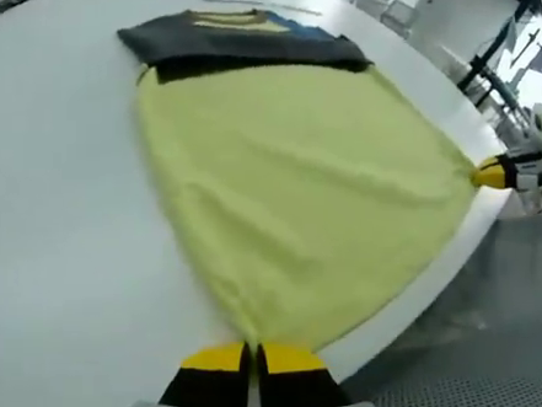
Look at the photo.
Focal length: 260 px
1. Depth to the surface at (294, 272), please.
Somewhere near 0.143 m.
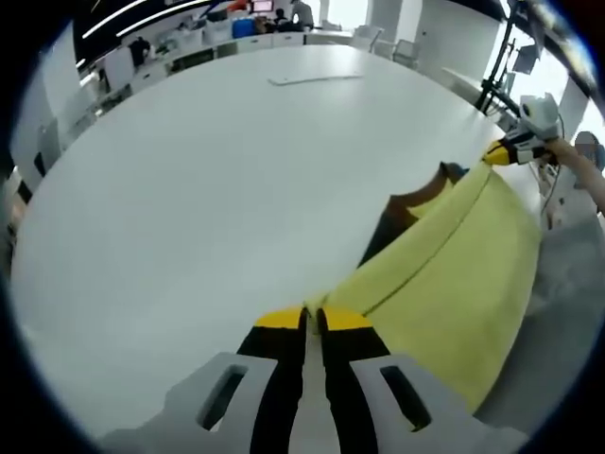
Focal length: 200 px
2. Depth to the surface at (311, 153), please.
Somewhere near 0.219 m.
